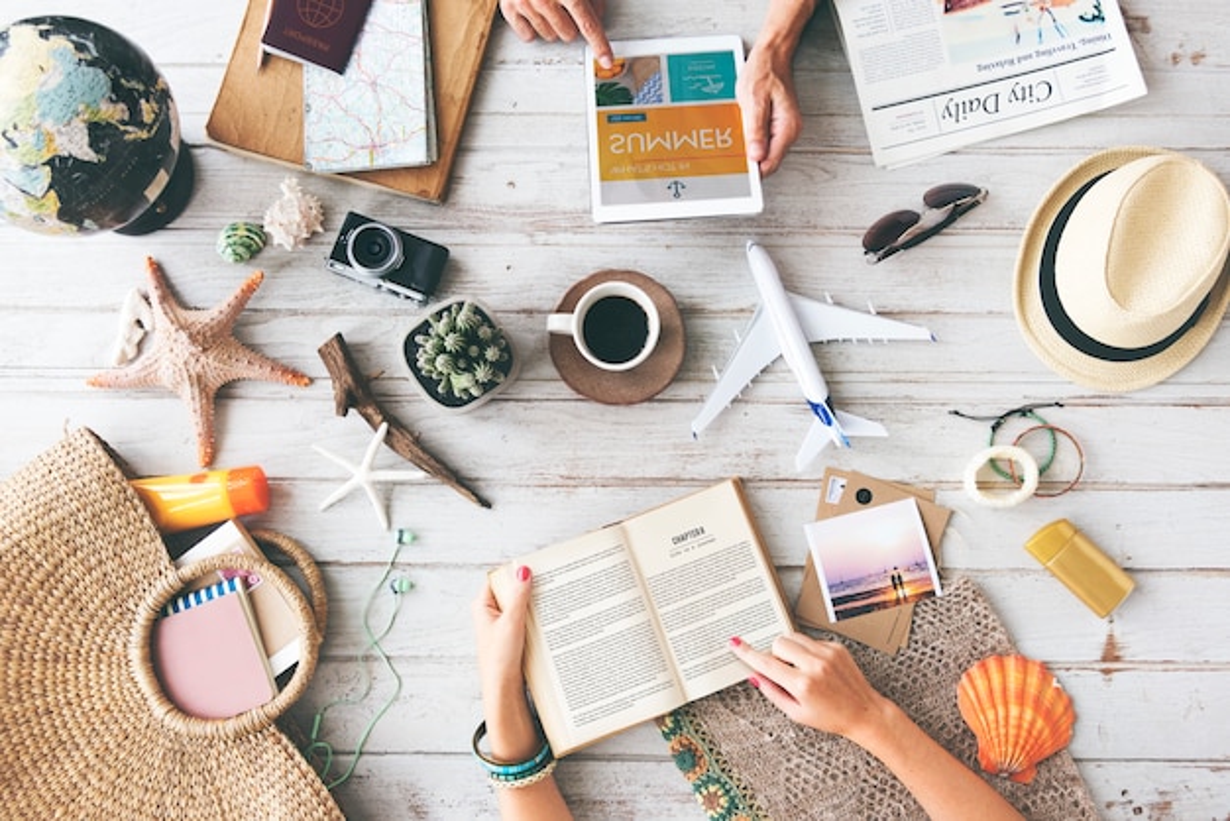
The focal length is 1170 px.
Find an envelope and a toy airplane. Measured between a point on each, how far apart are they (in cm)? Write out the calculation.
Envelope: at (861, 499), depth ≈ 116.8 cm
Toy airplane: at (794, 346), depth ≈ 114.1 cm
Gap across the image ≈ 16.8 cm
Depth gap = 116.8 - 114.1 = 2.7 cm
Straight-line distance = √(gap across the image² + depth gap²) = √(16.8² + 2.7²) = 17.0 cm
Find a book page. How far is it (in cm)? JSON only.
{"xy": [708, 584], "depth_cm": 114.8}
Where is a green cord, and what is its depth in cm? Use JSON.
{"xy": [374, 645], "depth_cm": 117.1}
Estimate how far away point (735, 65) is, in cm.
117.8
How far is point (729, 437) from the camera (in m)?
1.18
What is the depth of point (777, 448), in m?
1.18
